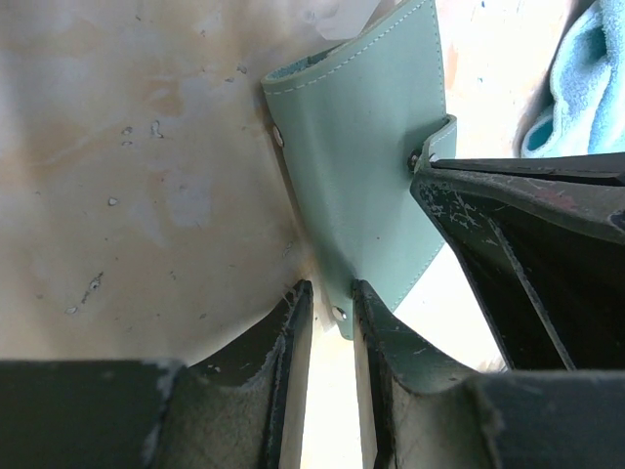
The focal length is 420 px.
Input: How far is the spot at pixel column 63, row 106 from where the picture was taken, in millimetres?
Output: 85 mm
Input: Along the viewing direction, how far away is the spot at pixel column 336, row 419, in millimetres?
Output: 198 mm
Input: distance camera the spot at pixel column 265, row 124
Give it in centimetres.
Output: 12.1 cm
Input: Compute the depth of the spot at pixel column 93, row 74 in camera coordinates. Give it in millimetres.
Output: 87 mm
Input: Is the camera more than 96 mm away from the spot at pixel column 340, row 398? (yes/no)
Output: yes
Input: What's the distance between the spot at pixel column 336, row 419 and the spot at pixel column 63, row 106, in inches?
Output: 6.7 in
